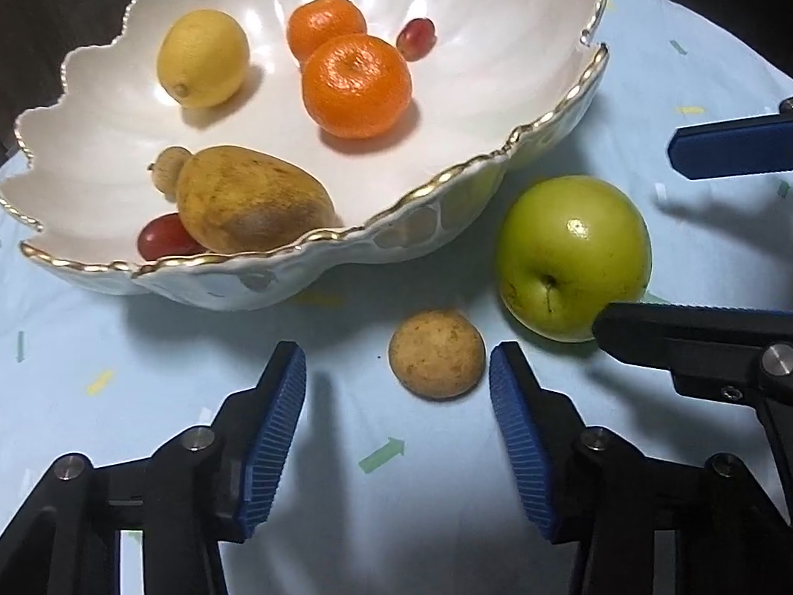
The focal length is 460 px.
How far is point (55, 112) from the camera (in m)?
0.189
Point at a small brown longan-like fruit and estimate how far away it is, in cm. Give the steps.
Location: (437, 349)
Edge pixels: (436, 310), (436, 399)
Apparent span = 399 - 310 = 89 px
Actual span ~ 2.5 cm
Depth = focal length * actual span / apparent span = 460 * 2.5 / 89 = 12.9 cm
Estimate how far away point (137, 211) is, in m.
0.187
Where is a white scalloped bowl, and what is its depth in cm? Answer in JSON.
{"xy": [507, 80], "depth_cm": 19.8}
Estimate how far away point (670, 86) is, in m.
0.195
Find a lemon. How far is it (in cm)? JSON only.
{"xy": [201, 67], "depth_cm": 20.7}
